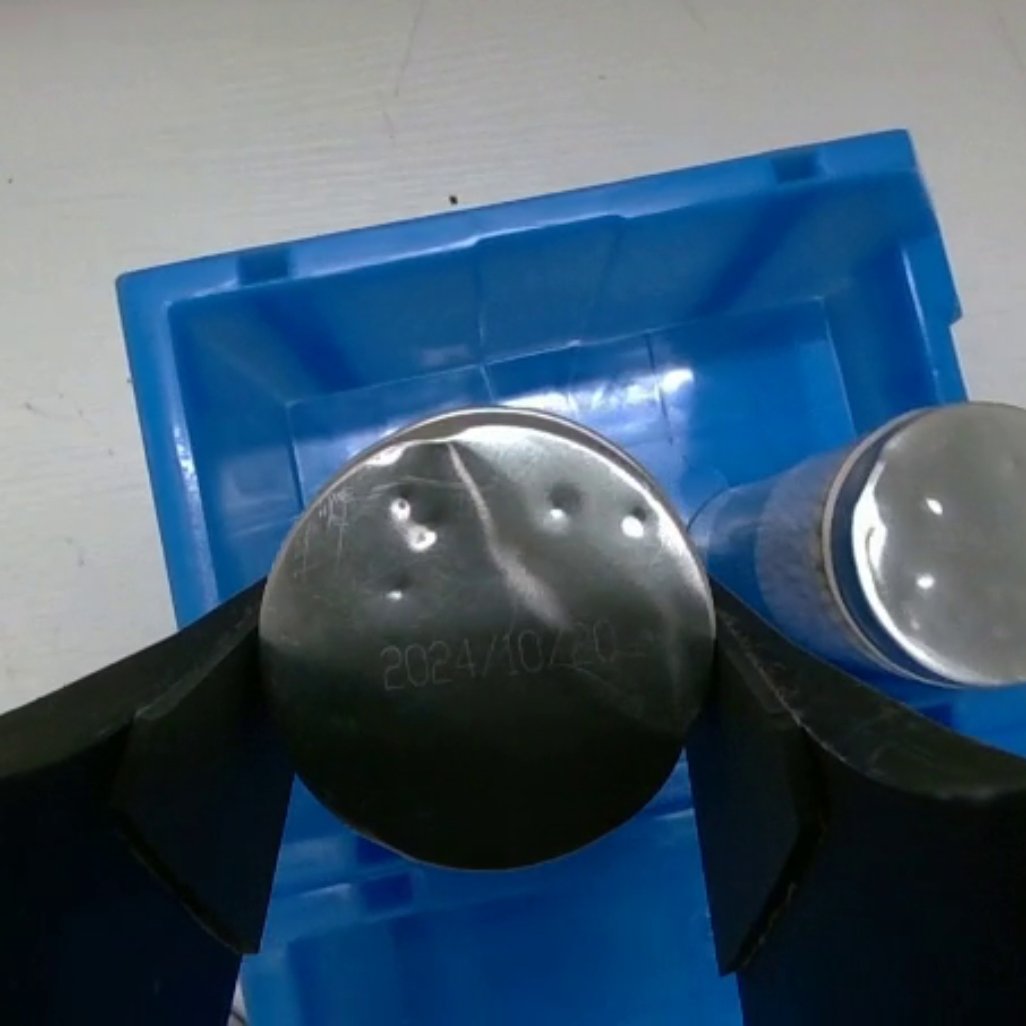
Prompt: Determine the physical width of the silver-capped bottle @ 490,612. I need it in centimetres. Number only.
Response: 6

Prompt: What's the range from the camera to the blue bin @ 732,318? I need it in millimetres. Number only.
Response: 330

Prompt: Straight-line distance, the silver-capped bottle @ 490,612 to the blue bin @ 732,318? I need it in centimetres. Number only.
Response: 25

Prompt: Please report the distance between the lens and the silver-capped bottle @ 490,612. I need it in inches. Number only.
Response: 4

